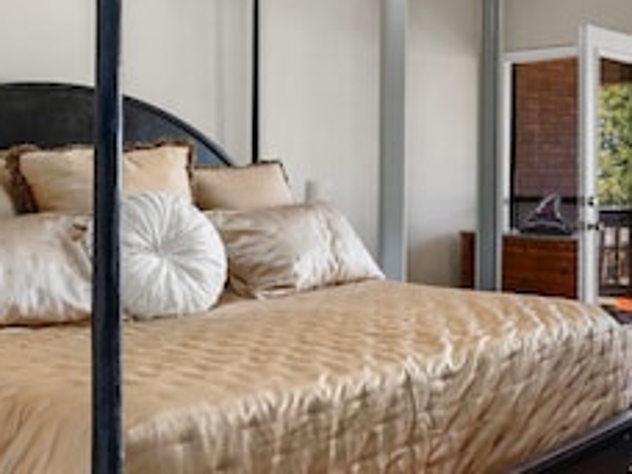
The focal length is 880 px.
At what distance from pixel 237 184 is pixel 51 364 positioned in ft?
5.65

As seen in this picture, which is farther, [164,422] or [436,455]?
[436,455]

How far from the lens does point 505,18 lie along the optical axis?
18.5ft

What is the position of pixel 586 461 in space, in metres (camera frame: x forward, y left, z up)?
(2.52, -0.79, -0.65)

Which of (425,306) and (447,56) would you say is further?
(447,56)

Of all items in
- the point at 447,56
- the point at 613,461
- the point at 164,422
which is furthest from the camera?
the point at 447,56

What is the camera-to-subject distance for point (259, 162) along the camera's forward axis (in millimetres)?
4104

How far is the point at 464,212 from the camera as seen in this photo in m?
5.66

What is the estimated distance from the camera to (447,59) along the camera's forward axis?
18.0ft

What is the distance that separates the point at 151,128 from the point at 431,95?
7.01 feet

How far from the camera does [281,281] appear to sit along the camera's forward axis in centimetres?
313

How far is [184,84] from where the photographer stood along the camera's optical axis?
412cm

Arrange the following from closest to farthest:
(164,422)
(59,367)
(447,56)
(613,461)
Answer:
(164,422)
(59,367)
(613,461)
(447,56)

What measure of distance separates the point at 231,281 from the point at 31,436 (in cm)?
155

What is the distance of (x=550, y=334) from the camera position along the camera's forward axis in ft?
7.92

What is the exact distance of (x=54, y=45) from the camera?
3.65 metres

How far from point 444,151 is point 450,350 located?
3.46 metres

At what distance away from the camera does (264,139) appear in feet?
14.5

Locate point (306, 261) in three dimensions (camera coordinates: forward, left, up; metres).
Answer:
(3.20, 0.02, -0.08)

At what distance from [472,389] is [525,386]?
0.75 ft

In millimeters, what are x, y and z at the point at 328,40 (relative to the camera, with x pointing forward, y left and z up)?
(4717, -80, 1075)

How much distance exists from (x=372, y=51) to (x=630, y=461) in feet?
9.58

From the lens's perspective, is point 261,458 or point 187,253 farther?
point 187,253
